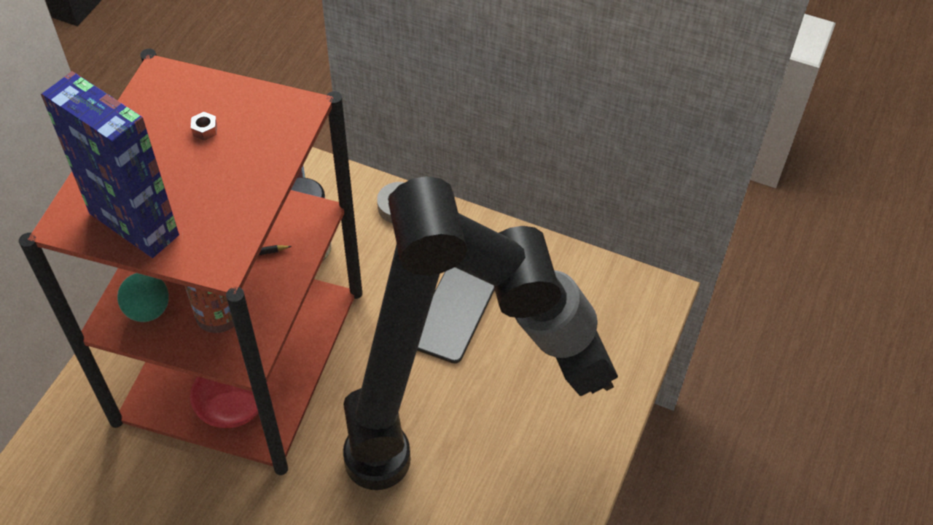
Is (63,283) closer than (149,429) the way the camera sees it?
No

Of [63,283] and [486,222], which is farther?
[63,283]

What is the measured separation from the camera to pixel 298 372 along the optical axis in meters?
1.536

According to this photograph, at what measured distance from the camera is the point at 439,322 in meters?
1.586

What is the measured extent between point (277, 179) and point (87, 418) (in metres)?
0.491

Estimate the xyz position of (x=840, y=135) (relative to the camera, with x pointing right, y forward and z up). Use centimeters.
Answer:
(94.2, 293.0, 31.8)

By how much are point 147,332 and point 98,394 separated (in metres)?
0.140

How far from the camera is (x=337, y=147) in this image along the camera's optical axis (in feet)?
4.459

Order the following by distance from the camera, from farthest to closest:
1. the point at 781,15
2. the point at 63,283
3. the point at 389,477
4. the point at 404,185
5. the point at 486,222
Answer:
1. the point at 63,283
2. the point at 486,222
3. the point at 781,15
4. the point at 389,477
5. the point at 404,185

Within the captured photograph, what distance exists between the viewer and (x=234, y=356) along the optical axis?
132.7 cm

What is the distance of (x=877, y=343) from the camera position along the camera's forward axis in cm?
257.3

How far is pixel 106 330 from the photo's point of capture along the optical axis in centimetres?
134.5

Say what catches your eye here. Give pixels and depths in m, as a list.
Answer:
- phone (454,315): 1.593 m
- box (112,162): 1.060 m

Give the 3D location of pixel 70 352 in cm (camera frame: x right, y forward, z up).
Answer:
(-75.6, 222.0, -17.2)

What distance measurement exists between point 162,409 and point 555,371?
0.514m

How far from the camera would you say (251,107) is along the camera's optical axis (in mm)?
1292

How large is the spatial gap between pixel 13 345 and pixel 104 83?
1152 mm

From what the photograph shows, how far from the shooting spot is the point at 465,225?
109.9 cm
